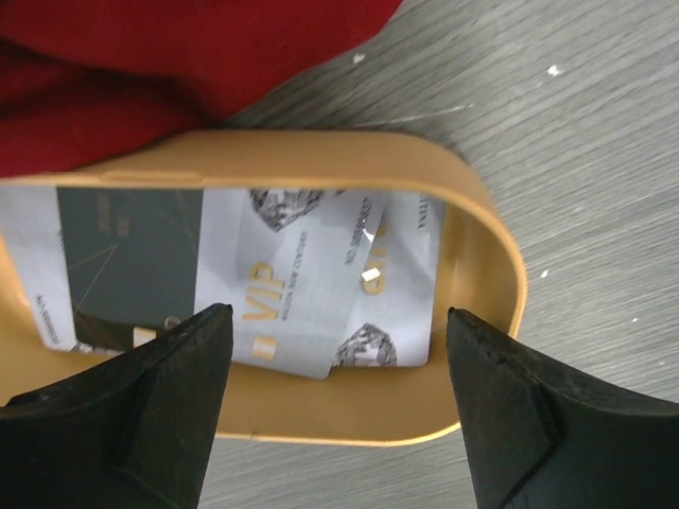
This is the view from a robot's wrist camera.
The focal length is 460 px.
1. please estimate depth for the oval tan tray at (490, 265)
I'd estimate 14.4 cm.
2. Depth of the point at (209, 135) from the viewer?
Its depth is about 13.2 cm.
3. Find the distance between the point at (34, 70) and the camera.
10.1 cm.
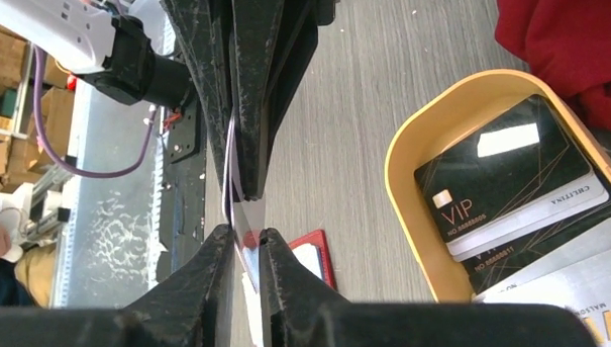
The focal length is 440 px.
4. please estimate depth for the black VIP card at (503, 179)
I'd estimate 26.3 cm.
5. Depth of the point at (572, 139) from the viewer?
Its depth is about 24.2 cm.
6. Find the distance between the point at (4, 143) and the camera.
323.2 cm.
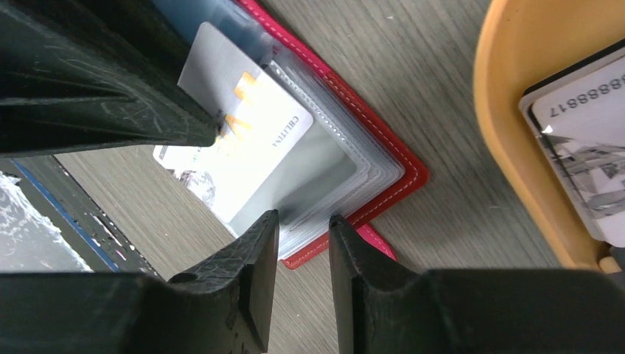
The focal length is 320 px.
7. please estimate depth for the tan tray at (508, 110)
I'd estimate 9.5 cm.
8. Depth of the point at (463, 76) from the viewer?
Its depth is about 10.5 cm.
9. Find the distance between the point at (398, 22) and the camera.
10.6 cm.
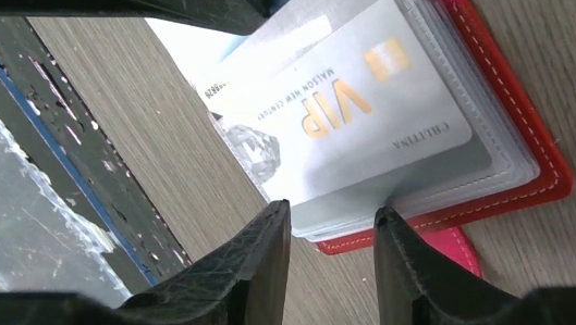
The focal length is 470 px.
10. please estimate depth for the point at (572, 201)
I'd estimate 11.9 cm.
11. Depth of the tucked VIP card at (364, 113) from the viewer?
Its depth is about 12.9 cm.
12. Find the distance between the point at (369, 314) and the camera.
20.5 cm.
